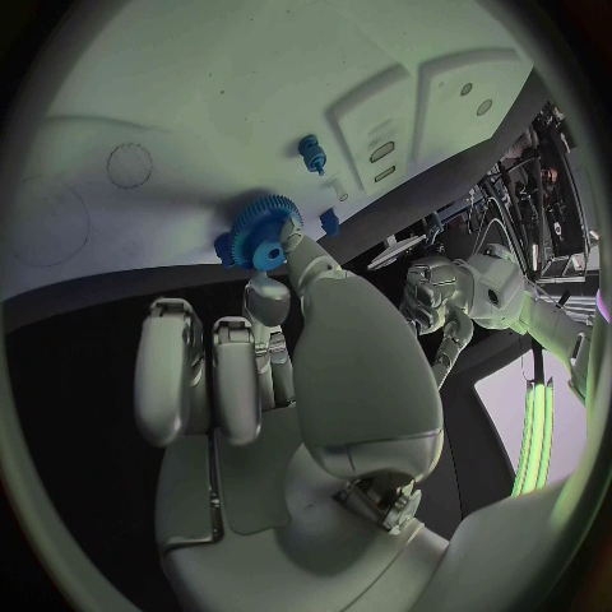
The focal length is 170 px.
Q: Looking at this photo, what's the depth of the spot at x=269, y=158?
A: 8.8 cm or so.
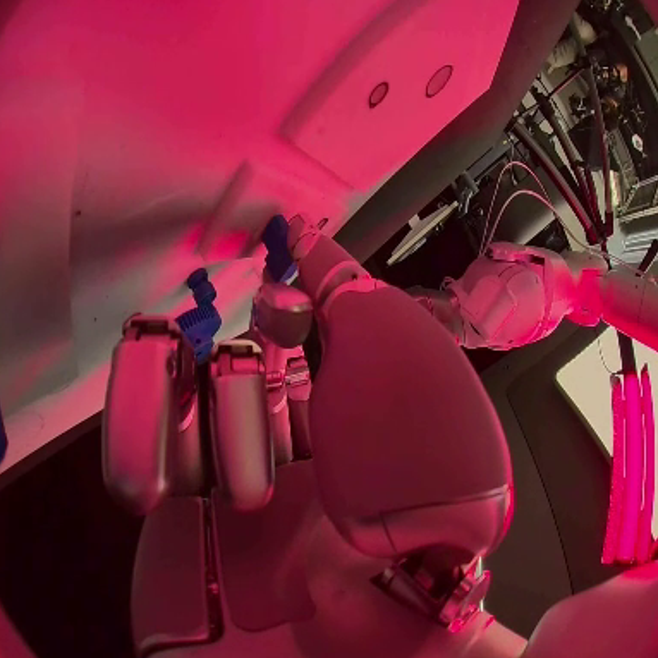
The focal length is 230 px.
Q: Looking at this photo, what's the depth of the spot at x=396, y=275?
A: 251.1 cm or so.
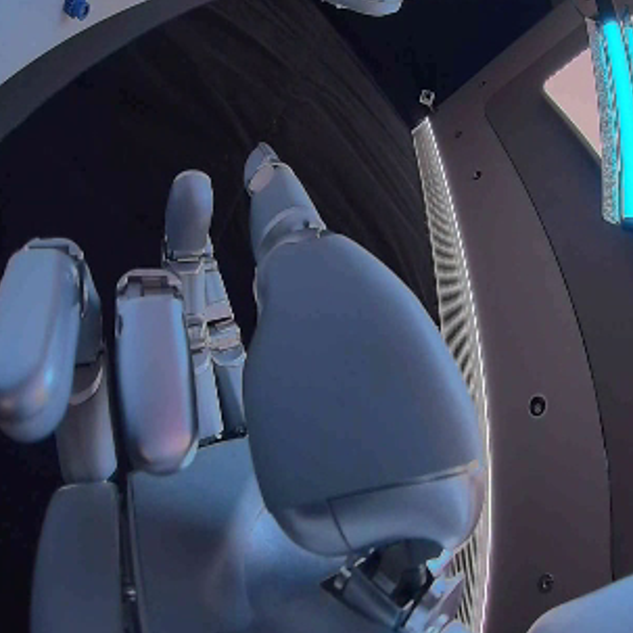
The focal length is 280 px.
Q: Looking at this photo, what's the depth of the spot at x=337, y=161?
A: 134.1 cm or so.
